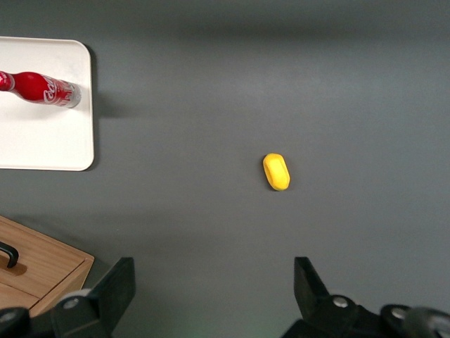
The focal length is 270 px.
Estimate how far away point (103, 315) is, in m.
0.106
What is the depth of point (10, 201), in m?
0.594
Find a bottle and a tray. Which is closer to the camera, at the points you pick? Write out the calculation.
Bottle: pixel (41, 89), depth ≈ 44.8 cm
Tray: pixel (50, 137), depth ≈ 57.5 cm
Comparison: 44.8 < 57.5
Closer: bottle
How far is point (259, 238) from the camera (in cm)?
62.6
